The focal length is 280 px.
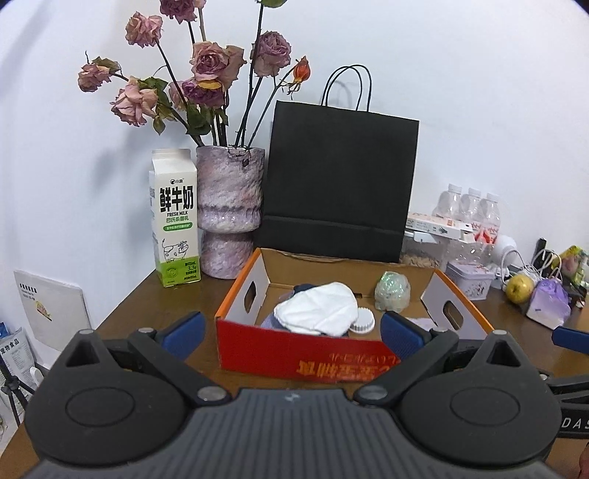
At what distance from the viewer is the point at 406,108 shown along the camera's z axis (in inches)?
19.75

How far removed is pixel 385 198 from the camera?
0.447 m

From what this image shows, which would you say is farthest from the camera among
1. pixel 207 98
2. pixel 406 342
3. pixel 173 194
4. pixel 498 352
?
pixel 173 194

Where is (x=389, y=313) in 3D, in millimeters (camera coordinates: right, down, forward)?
(49, 35, 131)

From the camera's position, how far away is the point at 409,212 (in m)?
0.576

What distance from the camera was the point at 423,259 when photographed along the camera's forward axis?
504mm

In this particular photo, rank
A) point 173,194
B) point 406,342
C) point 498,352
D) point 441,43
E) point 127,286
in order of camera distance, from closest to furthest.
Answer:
point 498,352
point 406,342
point 173,194
point 441,43
point 127,286

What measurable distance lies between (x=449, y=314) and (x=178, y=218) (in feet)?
1.516

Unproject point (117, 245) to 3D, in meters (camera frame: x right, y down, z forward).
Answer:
(-0.449, 0.001, 0.601)

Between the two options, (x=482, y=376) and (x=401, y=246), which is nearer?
(x=482, y=376)

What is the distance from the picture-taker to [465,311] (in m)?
0.329

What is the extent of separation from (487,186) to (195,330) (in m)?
0.703

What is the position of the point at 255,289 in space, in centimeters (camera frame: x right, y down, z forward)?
(-5.6, 6.4, 40.1)

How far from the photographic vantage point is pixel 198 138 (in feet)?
1.391

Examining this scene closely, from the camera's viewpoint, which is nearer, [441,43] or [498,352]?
[498,352]

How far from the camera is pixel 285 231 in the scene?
473 mm

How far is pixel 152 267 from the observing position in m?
0.616

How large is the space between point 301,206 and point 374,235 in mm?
137

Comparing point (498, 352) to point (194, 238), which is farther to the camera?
point (194, 238)

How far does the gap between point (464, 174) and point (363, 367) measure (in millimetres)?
524

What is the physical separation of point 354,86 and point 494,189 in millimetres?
432

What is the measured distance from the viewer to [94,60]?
0.982 ft

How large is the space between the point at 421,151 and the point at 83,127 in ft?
2.716
